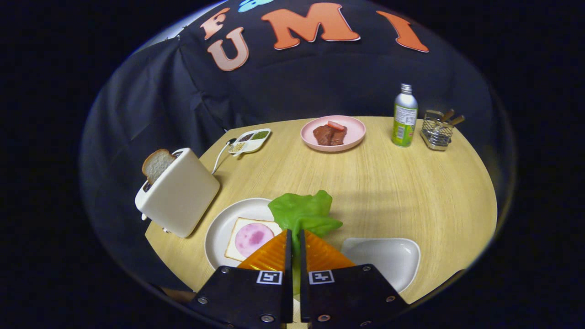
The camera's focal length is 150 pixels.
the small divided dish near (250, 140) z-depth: 21.9 inches
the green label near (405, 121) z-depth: 10.9 inches
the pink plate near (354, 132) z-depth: 17.0 inches
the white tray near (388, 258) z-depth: 6.2 inches
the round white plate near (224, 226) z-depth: 10.7 inches
